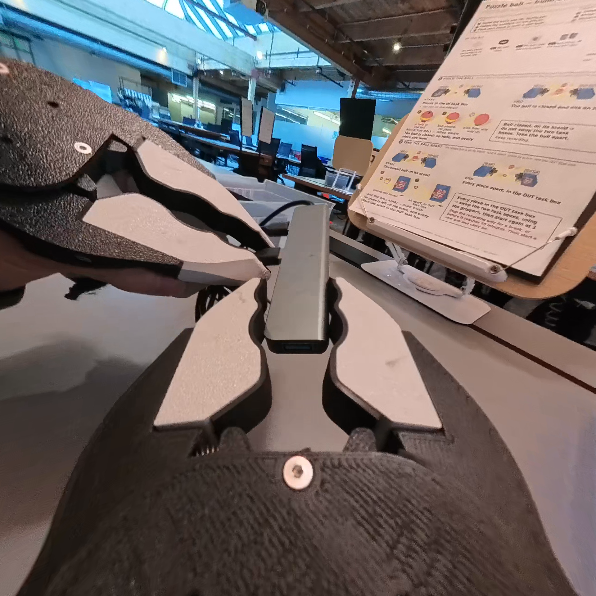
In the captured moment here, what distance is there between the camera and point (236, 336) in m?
0.090

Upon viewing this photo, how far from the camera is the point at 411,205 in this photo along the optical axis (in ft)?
1.319

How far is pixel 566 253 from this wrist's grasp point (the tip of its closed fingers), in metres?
0.360

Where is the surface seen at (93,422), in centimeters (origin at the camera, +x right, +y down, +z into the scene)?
(-13.0, 7.9, 15.9)

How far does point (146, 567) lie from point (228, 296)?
0.084m

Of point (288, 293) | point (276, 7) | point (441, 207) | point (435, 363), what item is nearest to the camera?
point (435, 363)

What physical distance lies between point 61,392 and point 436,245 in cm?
43.0

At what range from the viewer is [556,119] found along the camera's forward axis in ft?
1.094

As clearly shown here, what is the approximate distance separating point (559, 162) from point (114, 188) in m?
0.486

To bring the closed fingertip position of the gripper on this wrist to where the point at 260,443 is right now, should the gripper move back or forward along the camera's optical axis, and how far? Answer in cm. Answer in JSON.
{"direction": "forward", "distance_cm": 2.7}

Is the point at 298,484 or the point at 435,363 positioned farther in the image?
the point at 435,363

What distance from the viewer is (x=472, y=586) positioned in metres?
0.038

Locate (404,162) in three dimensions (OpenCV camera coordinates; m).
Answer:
(0.182, -0.231, 0.426)

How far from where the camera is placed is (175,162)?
0.140m

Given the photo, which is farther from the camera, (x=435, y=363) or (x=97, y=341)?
(x=97, y=341)

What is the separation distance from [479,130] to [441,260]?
0.209m

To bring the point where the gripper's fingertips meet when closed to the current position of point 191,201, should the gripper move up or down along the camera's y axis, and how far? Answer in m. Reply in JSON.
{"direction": "up", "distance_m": 0.047}

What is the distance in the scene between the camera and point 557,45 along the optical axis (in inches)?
14.17

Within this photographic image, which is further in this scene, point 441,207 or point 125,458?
point 441,207

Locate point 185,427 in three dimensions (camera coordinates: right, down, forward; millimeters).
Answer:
(-28, 32, 62)

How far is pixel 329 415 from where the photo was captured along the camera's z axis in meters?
0.078

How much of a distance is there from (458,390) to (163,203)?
159 millimetres

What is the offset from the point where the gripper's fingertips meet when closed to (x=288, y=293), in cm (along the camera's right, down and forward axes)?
(-0.5, 0.6, -1.9)

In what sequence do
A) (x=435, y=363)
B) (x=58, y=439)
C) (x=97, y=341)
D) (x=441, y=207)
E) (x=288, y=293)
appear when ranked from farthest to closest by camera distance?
(x=441, y=207)
(x=97, y=341)
(x=58, y=439)
(x=288, y=293)
(x=435, y=363)

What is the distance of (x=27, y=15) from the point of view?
4.602 meters

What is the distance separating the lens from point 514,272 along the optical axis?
1.050 feet
